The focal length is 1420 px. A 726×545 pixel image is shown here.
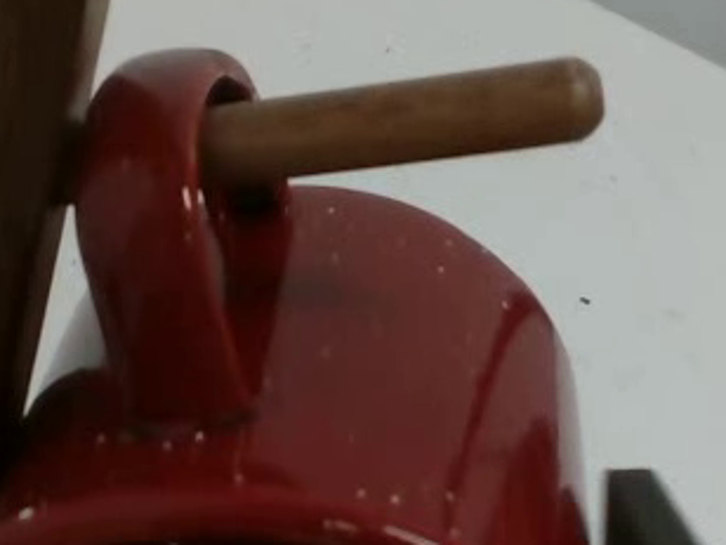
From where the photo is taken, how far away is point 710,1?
37.30 inches

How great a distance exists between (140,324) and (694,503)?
25.6 cm

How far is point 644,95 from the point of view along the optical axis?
0.56 meters

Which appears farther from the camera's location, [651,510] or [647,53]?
[647,53]

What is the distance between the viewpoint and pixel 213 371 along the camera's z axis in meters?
0.16

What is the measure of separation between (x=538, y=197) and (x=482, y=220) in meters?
0.03

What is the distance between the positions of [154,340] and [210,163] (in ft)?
0.07

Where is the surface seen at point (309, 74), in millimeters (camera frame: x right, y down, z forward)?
(-18, -68, 495)

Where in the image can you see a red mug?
(335, 437)

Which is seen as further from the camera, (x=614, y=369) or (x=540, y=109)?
(x=614, y=369)

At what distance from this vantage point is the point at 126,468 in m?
0.16

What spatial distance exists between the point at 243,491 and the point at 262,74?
349mm

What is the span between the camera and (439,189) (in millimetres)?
465

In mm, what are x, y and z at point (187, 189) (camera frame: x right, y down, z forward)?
(-19, -9, 154)

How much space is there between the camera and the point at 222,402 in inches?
6.38

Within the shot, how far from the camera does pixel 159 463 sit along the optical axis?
155mm

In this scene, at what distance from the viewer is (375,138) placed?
0.16m

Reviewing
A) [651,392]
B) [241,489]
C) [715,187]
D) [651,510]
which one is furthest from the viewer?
[715,187]
